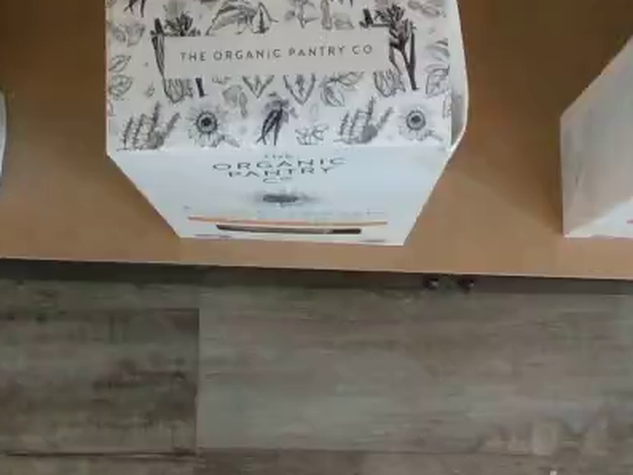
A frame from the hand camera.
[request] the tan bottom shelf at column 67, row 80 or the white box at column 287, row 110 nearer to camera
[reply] The white box
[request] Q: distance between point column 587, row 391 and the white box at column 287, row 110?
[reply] 31.7 centimetres
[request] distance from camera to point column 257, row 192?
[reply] 38.1 centimetres
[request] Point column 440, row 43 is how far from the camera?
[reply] 32.5 centimetres
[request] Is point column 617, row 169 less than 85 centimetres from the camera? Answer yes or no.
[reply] Yes
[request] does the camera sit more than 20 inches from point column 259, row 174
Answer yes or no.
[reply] No
